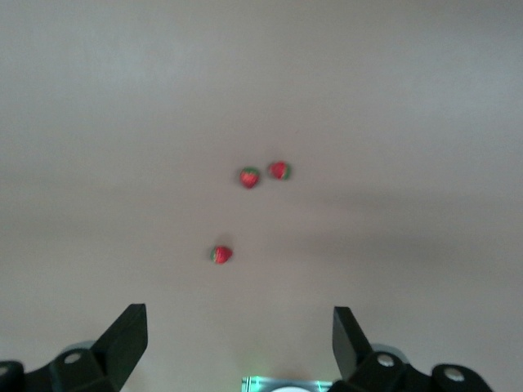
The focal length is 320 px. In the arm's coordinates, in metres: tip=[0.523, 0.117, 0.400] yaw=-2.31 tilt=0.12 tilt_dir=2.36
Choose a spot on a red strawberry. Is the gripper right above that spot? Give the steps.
Red strawberry: at (249, 175)
Spot straight below the gripper: (255, 180)
Gap right in the image ≈ -0.011 m
Gap up in the image ≈ 0.009 m
Image right, in the arm's axes = (cos(yaw), sin(yaw)) = (cos(-2.31), sin(-2.31)) = (-0.674, -0.739)
Image up, in the arm's axes = (-sin(yaw), cos(yaw)) = (0.739, -0.674)
Move = gap right * image right + gap up * image up = -0.011 * (-0.674, -0.739) + 0.009 * (0.739, -0.674) = (0.014, 0.002) m
New position = tip + move = (0.523, 0.117) + (0.014, 0.002) = (0.537, 0.119) m
Distance to move = sqrt(0.014^2 + 0.002^2) = 0.014 m
Lined up (within 0.02 m)? 0.014 < 0.02, so yes
